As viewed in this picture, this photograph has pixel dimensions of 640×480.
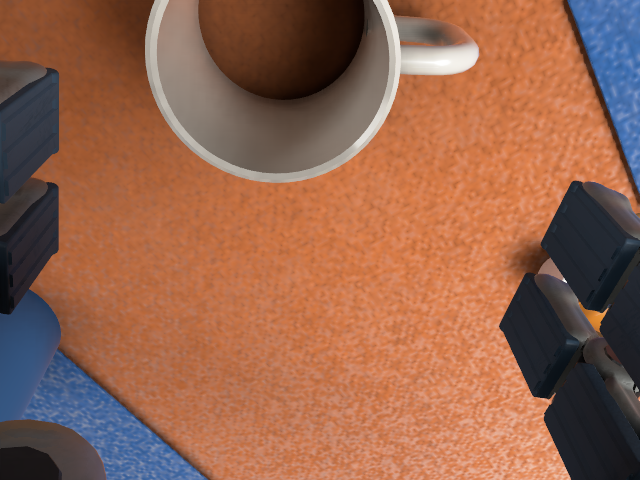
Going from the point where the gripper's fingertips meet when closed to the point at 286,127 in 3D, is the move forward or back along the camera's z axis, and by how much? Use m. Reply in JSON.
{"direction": "forward", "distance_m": 0.122}

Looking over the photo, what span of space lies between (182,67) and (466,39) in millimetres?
114

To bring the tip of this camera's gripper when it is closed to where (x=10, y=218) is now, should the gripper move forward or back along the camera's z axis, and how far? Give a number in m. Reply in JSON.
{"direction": "back", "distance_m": 0.023}

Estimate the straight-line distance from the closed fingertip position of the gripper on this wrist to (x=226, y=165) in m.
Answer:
0.090

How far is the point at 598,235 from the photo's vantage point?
5.12 inches

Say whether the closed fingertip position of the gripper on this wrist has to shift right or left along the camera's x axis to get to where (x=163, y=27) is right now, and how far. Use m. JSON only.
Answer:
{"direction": "left", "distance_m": 0.052}

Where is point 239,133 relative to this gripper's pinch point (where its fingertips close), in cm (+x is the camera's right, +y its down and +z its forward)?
(-3.2, -3.9, 10.6)

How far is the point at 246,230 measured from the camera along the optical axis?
13.43 inches

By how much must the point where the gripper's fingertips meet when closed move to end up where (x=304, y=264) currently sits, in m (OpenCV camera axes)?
(-0.006, 0.021, 0.206)

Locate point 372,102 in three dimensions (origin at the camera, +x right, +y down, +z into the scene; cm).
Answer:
(2.0, -5.3, 23.1)

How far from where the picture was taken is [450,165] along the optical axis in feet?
1.057

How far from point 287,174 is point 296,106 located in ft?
0.235

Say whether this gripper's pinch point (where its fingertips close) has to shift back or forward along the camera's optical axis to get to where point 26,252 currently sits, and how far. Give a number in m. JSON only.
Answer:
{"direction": "back", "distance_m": 0.018}

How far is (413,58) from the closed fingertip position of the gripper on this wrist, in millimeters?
101

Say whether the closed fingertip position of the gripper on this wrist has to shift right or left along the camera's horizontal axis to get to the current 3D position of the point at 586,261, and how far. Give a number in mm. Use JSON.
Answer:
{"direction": "right", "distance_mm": 62}

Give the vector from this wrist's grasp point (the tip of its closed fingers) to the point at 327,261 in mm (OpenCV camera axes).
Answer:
(7, 19, 205)

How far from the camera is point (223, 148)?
0.236m

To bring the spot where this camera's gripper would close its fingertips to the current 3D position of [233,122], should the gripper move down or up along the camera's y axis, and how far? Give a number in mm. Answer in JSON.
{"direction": "up", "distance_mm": 45}

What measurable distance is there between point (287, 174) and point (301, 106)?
0.070m

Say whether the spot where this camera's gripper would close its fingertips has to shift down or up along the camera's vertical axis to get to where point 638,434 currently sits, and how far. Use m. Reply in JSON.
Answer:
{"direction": "down", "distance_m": 0.045}
